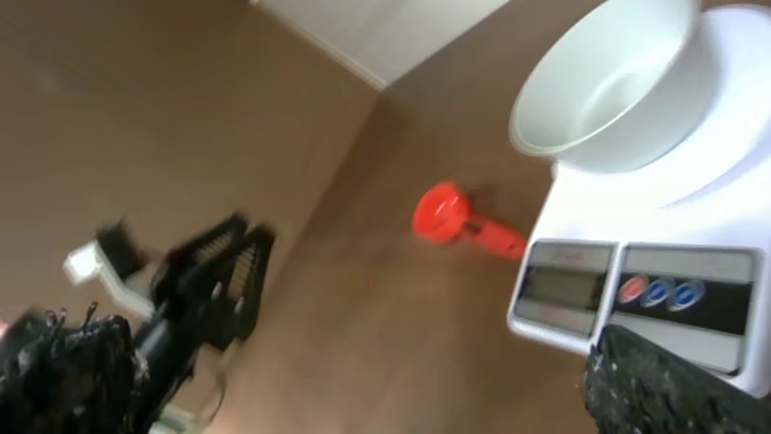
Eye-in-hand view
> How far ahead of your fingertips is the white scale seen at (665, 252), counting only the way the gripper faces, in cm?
13.2 cm.
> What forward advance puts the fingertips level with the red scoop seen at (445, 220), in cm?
32.7 cm.
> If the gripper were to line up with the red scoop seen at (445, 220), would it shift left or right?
Right.
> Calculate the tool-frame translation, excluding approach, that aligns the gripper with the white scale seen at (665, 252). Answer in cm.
Right 15.3 cm / down 6.8 cm.
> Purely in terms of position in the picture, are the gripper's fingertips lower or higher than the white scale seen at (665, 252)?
Lower.
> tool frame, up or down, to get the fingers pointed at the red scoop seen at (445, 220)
Down.
